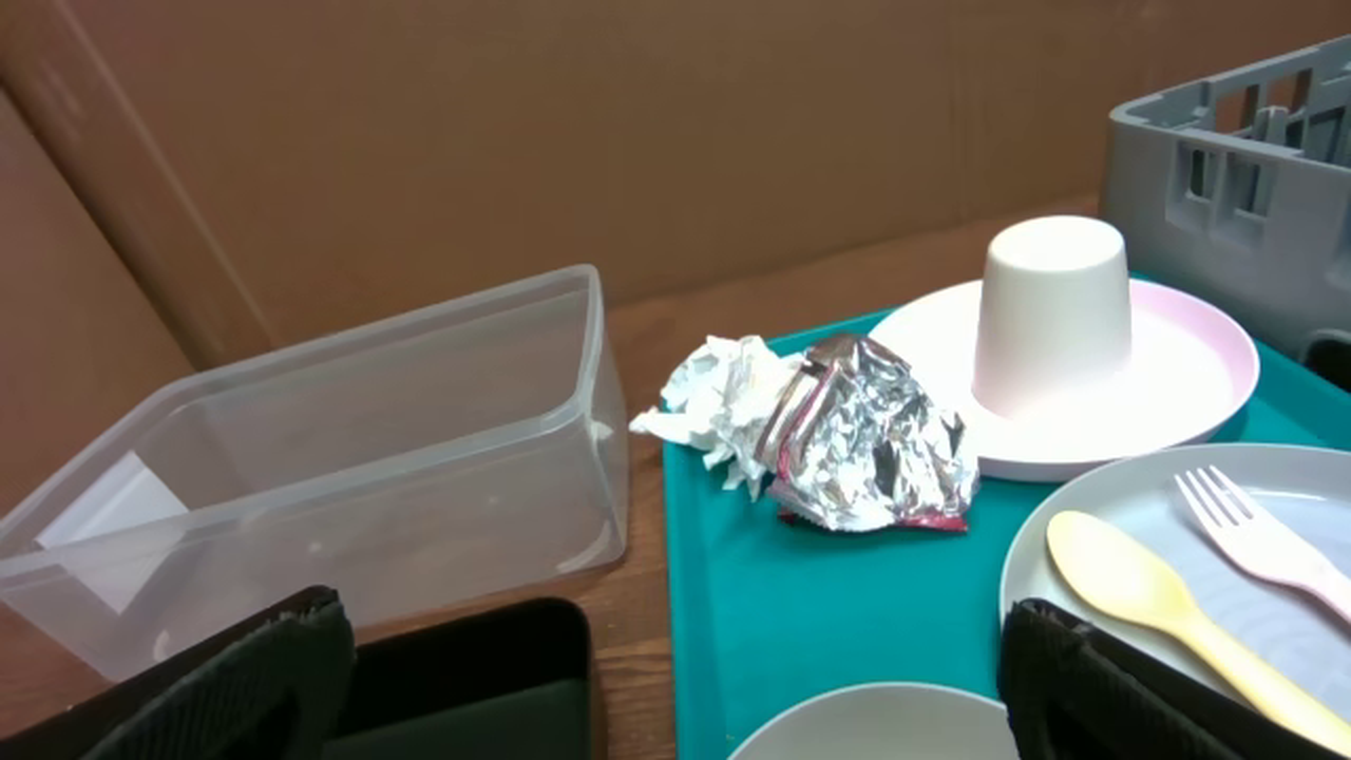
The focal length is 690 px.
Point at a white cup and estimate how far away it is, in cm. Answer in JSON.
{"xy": [1052, 334], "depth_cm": 31.5}
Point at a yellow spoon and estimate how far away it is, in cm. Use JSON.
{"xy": [1113, 571], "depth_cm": 25.2}
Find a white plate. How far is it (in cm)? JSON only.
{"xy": [1297, 478], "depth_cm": 26.0}
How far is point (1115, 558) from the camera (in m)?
0.256
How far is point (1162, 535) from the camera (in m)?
0.266
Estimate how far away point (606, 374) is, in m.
0.355
